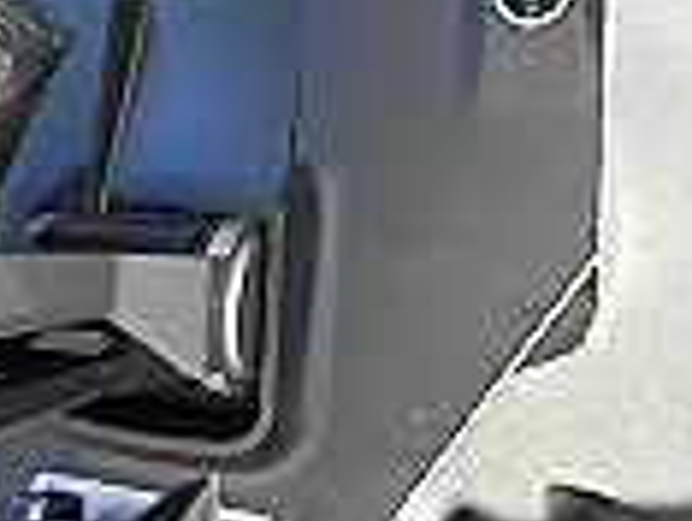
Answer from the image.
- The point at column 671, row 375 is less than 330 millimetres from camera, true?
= no
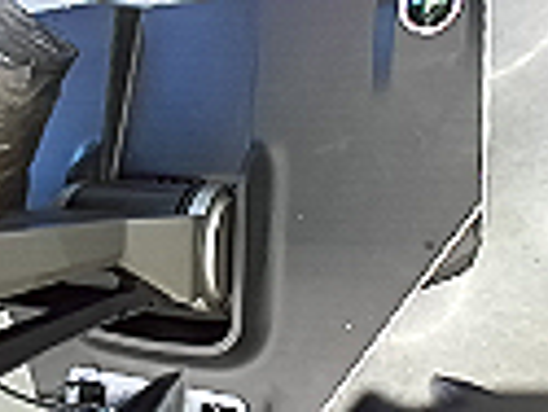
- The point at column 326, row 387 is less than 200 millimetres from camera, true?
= no
